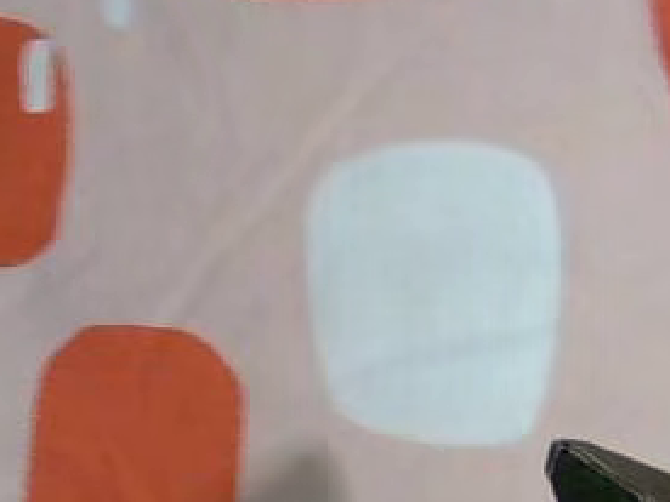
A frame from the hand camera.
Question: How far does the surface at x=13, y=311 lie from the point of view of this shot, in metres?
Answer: 0.165 m

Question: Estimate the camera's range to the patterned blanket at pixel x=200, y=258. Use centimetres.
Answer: 17.2 cm

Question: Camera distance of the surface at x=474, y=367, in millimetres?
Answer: 169 mm

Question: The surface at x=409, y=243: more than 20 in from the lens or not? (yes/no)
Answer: No

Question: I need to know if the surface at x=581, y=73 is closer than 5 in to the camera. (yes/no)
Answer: No

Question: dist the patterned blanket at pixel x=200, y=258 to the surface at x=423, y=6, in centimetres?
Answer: 6.5 cm

